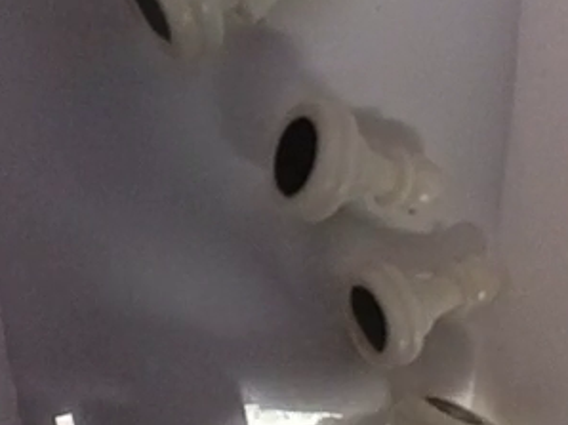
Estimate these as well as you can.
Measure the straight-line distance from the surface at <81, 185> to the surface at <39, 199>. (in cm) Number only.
0.6
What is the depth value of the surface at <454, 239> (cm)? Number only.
10.1
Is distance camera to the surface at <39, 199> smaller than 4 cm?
no
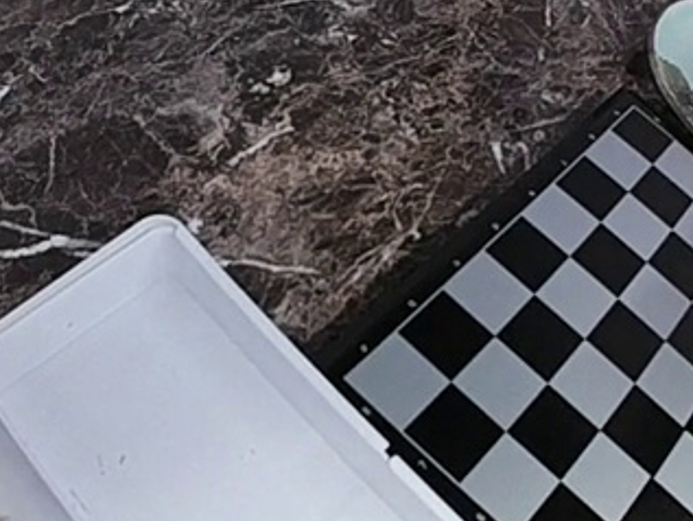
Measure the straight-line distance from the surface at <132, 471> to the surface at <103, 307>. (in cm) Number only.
7.1
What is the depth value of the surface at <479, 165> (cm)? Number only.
40.1
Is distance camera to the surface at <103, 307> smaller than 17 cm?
no
